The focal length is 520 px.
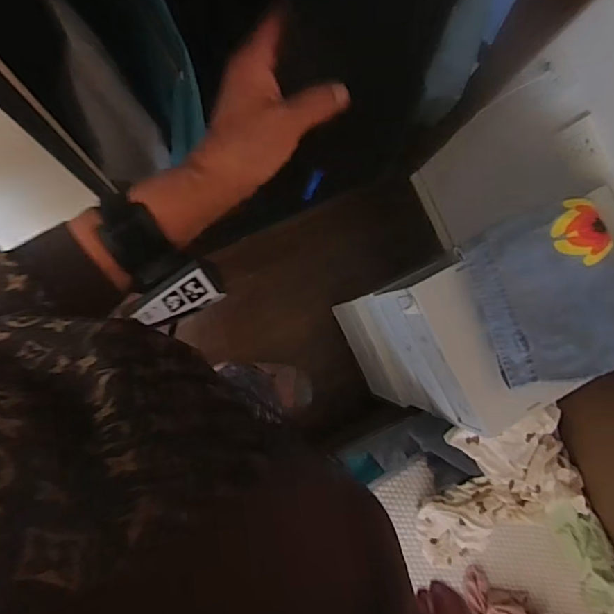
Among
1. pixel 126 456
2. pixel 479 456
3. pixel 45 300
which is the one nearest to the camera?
pixel 126 456

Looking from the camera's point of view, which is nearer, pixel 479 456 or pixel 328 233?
pixel 479 456

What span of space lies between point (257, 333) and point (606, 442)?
925 mm

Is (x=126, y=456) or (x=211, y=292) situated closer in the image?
(x=126, y=456)

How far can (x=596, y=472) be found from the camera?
1.254m

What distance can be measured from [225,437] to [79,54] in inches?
20.31

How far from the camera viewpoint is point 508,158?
102.4 cm

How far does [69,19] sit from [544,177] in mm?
815

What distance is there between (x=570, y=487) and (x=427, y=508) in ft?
0.842

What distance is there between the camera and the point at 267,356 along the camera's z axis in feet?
5.058

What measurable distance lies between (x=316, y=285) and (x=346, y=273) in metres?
0.094

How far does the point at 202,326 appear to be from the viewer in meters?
1.488

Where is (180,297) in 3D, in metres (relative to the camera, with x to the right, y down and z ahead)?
(-0.088, -0.007, 0.358)

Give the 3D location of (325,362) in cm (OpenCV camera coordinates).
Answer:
(5.3, 16.3, 152.7)

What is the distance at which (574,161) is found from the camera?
88.1 cm

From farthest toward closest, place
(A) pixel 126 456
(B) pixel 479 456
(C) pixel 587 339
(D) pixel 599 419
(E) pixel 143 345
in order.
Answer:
(D) pixel 599 419 → (B) pixel 479 456 → (C) pixel 587 339 → (E) pixel 143 345 → (A) pixel 126 456

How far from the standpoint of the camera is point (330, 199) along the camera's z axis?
1368 mm

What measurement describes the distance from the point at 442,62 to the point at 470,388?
0.537 metres

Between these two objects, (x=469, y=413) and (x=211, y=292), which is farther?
(x=469, y=413)

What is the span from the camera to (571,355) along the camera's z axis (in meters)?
0.791

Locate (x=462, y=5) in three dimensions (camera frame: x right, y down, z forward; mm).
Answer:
(220, -427, 728)

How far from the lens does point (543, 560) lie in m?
1.021

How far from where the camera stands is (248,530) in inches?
10.75
